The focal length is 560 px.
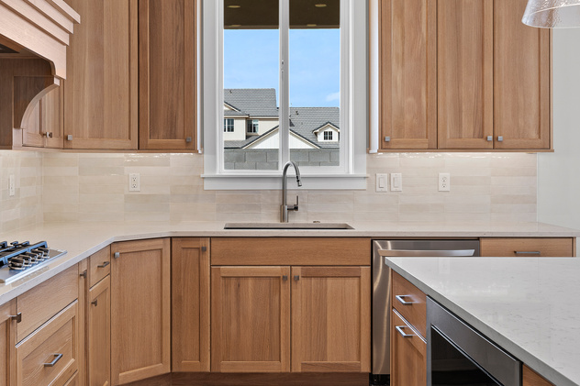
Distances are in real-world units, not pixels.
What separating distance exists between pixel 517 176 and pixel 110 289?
2.54m

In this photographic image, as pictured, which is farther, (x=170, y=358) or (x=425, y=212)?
(x=425, y=212)

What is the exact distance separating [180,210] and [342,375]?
4.50 ft

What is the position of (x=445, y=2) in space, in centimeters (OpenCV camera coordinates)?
(88, -109, 325)

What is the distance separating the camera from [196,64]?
3195 mm

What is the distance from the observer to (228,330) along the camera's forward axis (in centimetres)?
308

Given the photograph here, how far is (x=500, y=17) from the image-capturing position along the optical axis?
3.28 m

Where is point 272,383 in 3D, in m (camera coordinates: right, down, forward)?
(-0.10, 1.05, 3.15)

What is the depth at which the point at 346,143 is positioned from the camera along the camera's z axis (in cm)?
368

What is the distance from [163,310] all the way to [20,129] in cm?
124

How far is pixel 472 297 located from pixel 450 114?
199cm

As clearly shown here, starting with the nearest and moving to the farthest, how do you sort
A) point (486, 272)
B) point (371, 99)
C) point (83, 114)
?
point (486, 272)
point (83, 114)
point (371, 99)

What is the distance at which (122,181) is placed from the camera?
345 centimetres

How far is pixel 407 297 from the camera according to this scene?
192 centimetres

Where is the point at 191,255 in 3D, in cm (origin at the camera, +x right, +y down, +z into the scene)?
(-54, 34, 304)

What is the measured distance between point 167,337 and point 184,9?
184cm

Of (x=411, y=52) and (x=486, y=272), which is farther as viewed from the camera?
(x=411, y=52)

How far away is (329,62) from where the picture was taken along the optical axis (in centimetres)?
366

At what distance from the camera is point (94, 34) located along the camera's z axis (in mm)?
2981

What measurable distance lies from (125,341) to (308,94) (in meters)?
1.88

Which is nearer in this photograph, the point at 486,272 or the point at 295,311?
the point at 486,272

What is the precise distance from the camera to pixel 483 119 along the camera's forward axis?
130 inches

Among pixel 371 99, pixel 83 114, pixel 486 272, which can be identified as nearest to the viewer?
pixel 486 272
